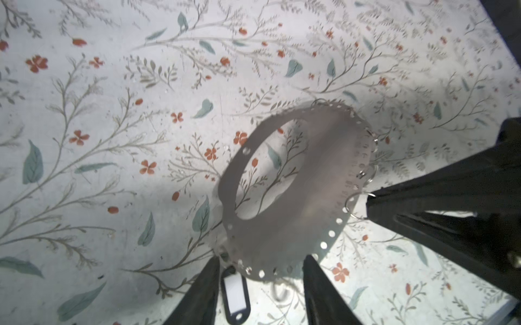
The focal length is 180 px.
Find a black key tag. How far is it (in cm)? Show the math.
Position in the image: (236, 298)
Endpoints: (222, 297), (248, 293)
Span in the image = √((248 − 222)² + (297 − 293)²) = 26 px
Physical span ≈ 2.1 cm
Depth = focal length × physical span / span in the image = 180 × 2.1 / 26 = 14.5 cm
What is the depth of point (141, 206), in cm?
16.2
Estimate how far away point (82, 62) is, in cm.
17.9
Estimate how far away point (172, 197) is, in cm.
17.0
